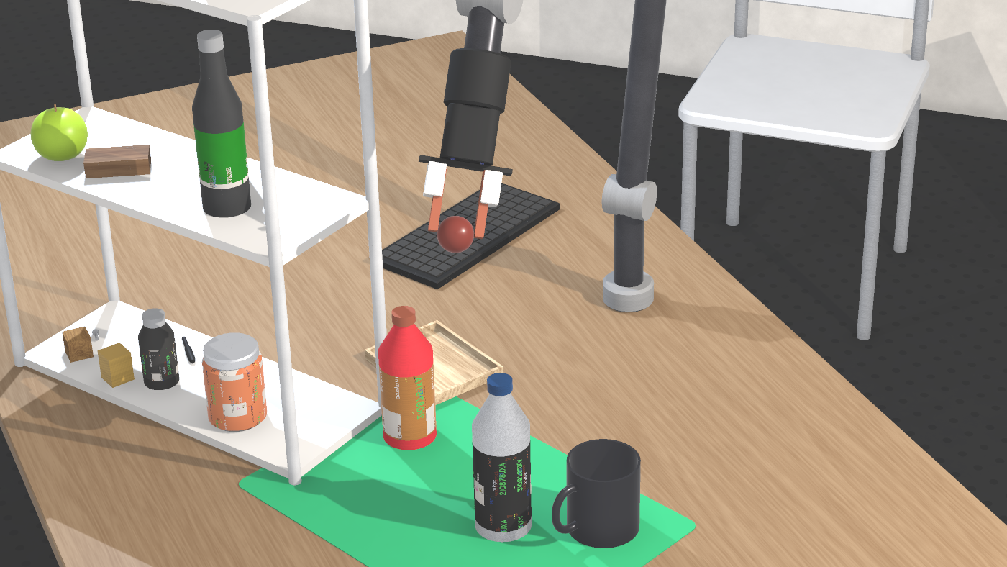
The range from the camera to the plug at (188, 350) is 2.81 m.
The camera's distance to the cube at (78, 344) comes out to 2.80 m.
Between point (659, 93) and point (98, 350), the greater distance from the camera belongs to point (659, 93).
Measured point to point, the block at (116, 365) and the bottle at (157, 351) are 0.07 m apart.
From the lens, the block at (116, 365) is about 2.74 m away.
Relative to the camera, the bottle at (157, 351) sits at a depth of 2.71 m.
The camera's distance to point (94, 331) comes out to 2.86 m.
